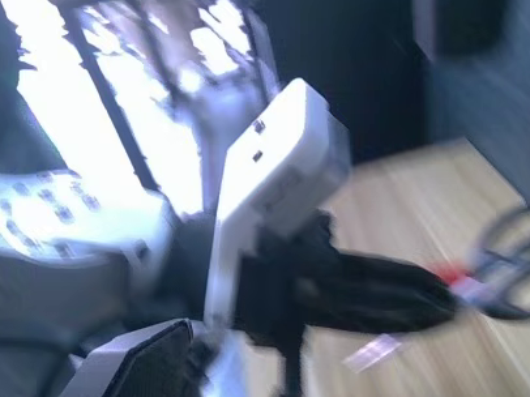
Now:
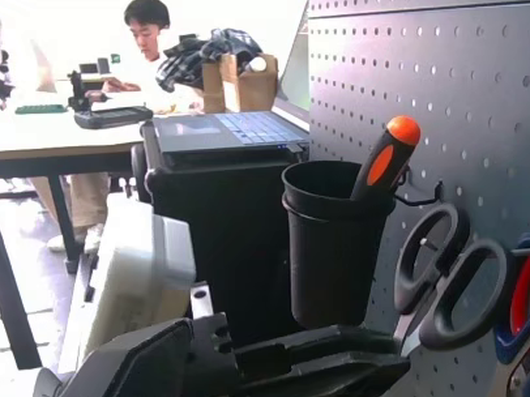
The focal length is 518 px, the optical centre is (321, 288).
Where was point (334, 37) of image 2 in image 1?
out of view
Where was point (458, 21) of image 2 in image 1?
out of view
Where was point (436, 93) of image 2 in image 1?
out of view
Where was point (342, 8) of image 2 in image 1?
out of view
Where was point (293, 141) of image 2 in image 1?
out of view
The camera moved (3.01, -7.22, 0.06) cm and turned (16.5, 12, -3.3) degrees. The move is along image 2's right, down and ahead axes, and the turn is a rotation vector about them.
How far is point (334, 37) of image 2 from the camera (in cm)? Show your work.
Same point in image 1: out of view, so can't triangulate
Estimated depth ≈ 52.9 cm
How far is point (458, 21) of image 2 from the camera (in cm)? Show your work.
Same point in image 1: out of view, so can't triangulate
Estimated depth ≈ 32.0 cm
